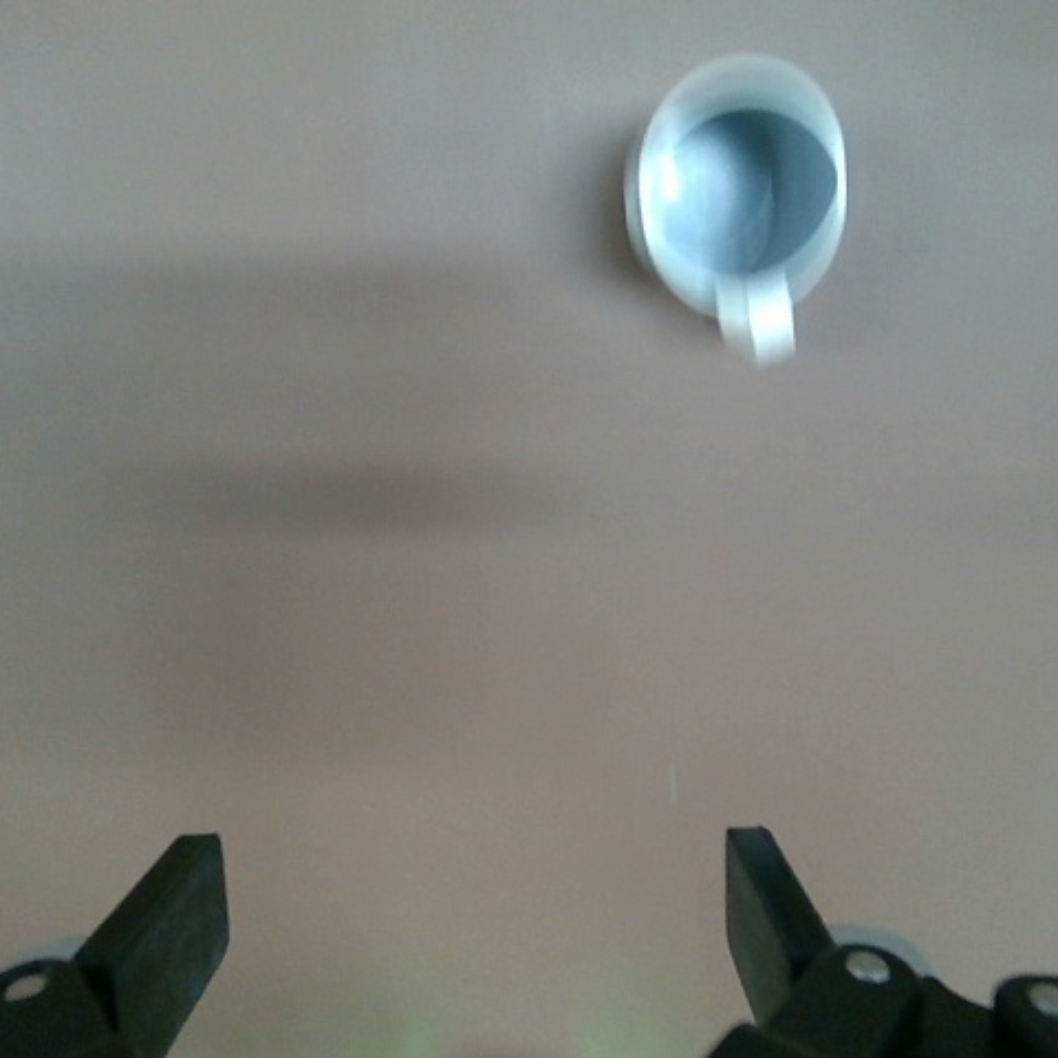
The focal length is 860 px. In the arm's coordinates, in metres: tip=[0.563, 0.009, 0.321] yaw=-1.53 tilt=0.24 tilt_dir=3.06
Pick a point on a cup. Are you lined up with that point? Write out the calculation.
Cup: at (737, 175)
Spot straight below the gripper: (524, 439)
Gap right in the image ≈ 0.101 m
Gap up in the image ≈ 0.132 m
Image right, in the arm's axes = (cos(yaw), sin(yaw)) = (cos(-1.53), sin(-1.53)) = (0.041, -0.999)
Image up, in the arm's axes = (-sin(yaw), cos(yaw)) = (0.999, 0.041)
Move = gap right × image right + gap up × image up = 0.101 × (0.041, -0.999) + 0.132 × (0.999, 0.041) = (0.136, -0.095) m
New position = tip + move = (0.563, 0.009) + (0.136, -0.095) = (0.699, -0.086) m
Length of the move = √(0.136² + (-0.095)²) = 0.166 m
Lined up (within 0.02 m)? 0.166 ≥ 0.02, so no
